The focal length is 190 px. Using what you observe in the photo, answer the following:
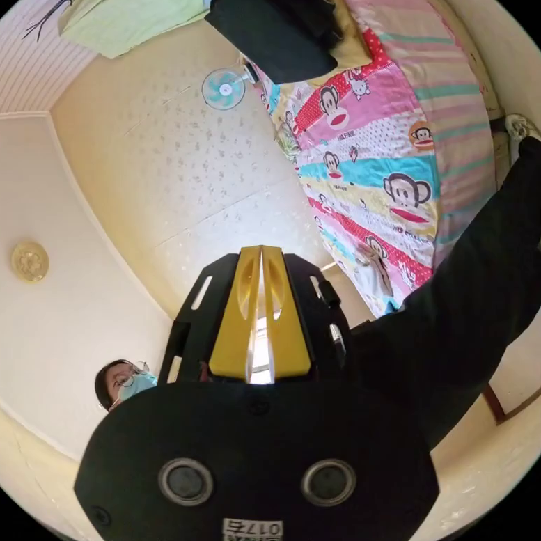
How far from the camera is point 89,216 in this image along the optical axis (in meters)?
1.82

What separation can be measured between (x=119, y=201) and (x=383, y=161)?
2666 millimetres

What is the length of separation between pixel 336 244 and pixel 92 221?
3.03 meters

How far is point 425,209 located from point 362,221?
497mm

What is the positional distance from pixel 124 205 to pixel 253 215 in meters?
1.64

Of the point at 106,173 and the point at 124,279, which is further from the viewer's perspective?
the point at 124,279

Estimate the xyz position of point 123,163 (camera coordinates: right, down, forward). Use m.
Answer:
(-1.694, -1.220, 1.621)

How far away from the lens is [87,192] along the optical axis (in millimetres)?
1711

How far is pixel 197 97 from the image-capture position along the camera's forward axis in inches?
54.33

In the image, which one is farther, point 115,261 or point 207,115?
point 115,261

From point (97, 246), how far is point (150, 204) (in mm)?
965

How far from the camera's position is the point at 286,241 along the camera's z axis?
2.32 m

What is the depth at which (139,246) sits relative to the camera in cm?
220.5

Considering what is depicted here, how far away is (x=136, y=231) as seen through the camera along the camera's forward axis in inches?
82.34

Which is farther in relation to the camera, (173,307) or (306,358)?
(173,307)

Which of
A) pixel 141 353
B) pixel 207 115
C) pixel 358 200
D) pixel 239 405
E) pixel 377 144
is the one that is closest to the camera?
pixel 239 405

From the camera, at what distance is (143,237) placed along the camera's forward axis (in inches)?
84.37

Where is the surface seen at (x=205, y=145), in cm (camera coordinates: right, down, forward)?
(-66.3, -127.7, 166.9)

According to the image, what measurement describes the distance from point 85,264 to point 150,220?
99.7 cm

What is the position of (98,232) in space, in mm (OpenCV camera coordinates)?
(-2311, -465, 1942)

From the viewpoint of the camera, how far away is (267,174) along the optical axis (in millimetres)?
1890

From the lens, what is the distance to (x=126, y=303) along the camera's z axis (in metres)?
2.15

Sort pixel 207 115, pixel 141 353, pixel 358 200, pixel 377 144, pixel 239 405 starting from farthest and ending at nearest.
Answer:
pixel 141 353 → pixel 207 115 → pixel 358 200 → pixel 377 144 → pixel 239 405
